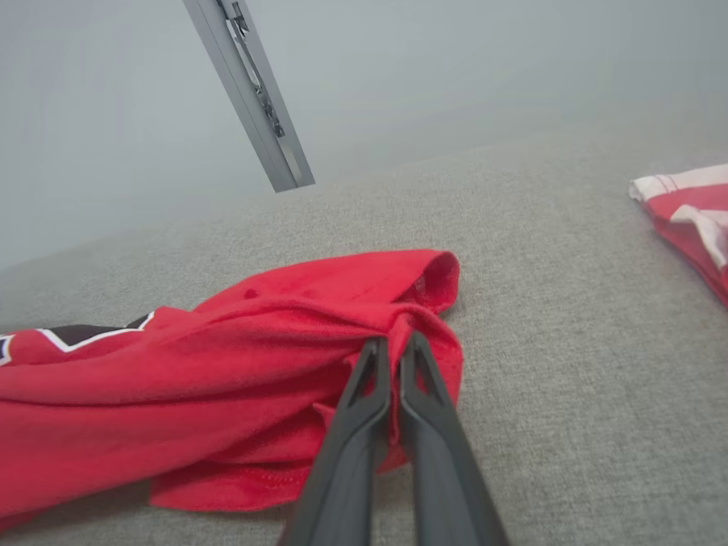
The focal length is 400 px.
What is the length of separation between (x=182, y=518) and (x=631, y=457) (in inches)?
6.28

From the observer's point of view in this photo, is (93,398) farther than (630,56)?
No

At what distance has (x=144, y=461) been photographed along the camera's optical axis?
0.13 metres

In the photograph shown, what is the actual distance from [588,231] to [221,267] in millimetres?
230

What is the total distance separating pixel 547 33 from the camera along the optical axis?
0.53 metres

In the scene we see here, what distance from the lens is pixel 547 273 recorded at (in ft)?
0.62

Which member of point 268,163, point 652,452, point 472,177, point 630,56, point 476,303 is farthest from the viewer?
point 268,163

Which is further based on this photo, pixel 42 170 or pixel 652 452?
pixel 42 170

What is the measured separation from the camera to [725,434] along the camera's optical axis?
112 mm

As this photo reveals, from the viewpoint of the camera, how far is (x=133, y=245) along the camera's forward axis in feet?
1.22

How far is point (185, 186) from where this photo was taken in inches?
28.30

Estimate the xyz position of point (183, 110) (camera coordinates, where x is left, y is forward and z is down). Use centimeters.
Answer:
(27.3, 63.9, -24.6)

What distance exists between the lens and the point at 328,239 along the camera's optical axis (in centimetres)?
27.2

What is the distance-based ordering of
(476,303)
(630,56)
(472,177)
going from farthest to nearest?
(630,56) > (472,177) > (476,303)

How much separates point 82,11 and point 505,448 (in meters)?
0.73

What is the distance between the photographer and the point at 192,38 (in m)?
0.58

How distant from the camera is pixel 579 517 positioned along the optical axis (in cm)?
10.7

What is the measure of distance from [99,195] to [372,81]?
1.720 feet

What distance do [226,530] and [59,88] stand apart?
2.425 ft

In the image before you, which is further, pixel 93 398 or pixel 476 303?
pixel 476 303

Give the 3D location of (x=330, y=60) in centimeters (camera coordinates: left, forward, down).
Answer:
(4.6, 58.5, -29.6)

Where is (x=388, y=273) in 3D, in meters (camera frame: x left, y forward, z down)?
(-0.010, 0.166, 0.000)

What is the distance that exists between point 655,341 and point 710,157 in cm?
17.4
